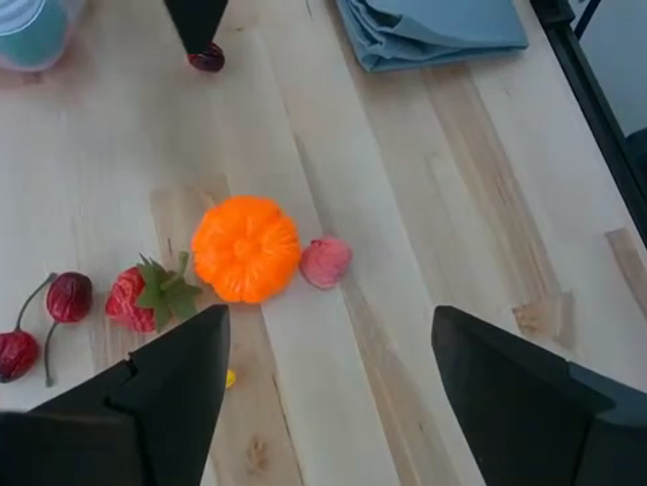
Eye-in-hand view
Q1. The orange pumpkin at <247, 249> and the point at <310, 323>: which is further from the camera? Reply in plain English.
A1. Farther: the point at <310, 323>

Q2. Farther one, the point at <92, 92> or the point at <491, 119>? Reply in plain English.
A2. Farther: the point at <491, 119>

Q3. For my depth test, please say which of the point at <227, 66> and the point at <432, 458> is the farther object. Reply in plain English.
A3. The point at <227, 66>.

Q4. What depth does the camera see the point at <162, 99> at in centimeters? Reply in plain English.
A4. It's 24.7 cm away.

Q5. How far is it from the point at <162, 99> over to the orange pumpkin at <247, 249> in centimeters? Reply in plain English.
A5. Roughly 11.6 cm.

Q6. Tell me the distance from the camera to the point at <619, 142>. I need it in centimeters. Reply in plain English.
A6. About 28.5 cm.

